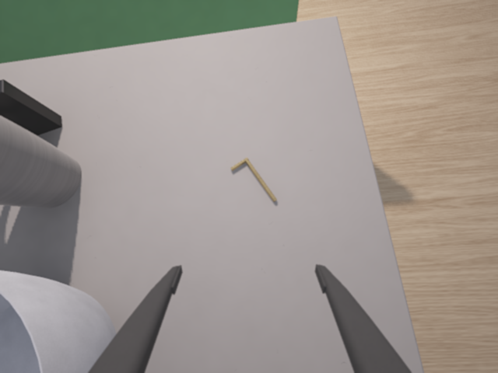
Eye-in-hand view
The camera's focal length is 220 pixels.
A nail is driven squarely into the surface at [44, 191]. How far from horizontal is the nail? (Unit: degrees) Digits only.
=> 6
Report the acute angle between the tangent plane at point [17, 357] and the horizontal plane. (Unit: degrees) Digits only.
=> 0
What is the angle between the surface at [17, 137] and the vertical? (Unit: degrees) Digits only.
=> 3
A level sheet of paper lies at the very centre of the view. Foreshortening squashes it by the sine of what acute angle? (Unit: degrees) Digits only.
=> 73
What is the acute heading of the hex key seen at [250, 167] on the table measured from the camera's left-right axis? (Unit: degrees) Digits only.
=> 57
